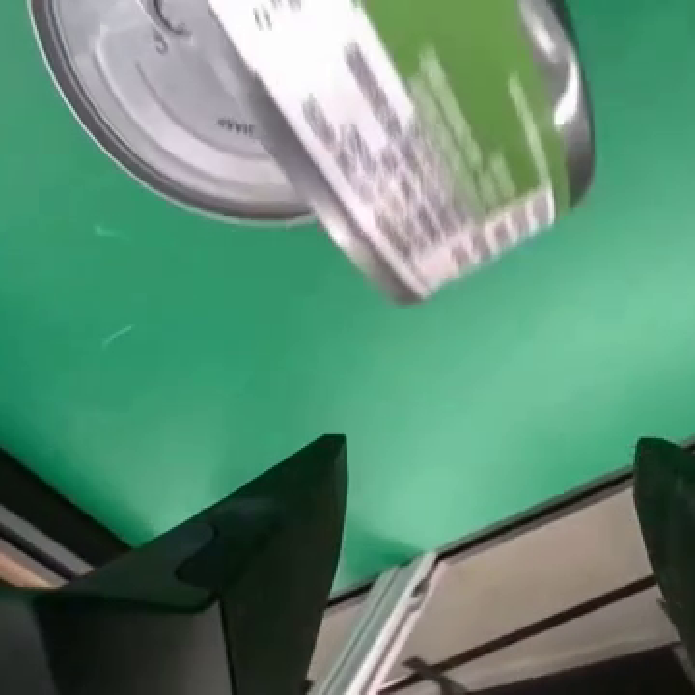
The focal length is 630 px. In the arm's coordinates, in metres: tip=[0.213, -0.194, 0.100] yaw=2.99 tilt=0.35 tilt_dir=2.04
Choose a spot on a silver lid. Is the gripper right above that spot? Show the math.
Silver lid: pixel (128, 56)
Going straight down, the gripper lands at: (373, 210)
Offset right in the image ≈ -0.055 m
Offset up in the image ≈ 0.053 m
Image right, in the arm's axes = (cos(yaw), sin(yaw)) = (cos(2.99), sin(2.99)) = (-0.989, 0.151)
Image up, in the arm's axes = (-sin(yaw), cos(yaw)) = (-0.151, -0.989)
Move = offset right × image right + offset up × image up = -0.055 × (-0.989, 0.151) + 0.053 × (-0.151, -0.989) = (0.046, -0.061) m
Target = tip + move = (0.213, -0.194) + (0.046, -0.061) = (0.259, -0.255) m
Length of the move = √(0.046² + (-0.061)²) = 0.076 m
Lined up (within 0.02 m)? 0.076 ≥ 0.02, so no
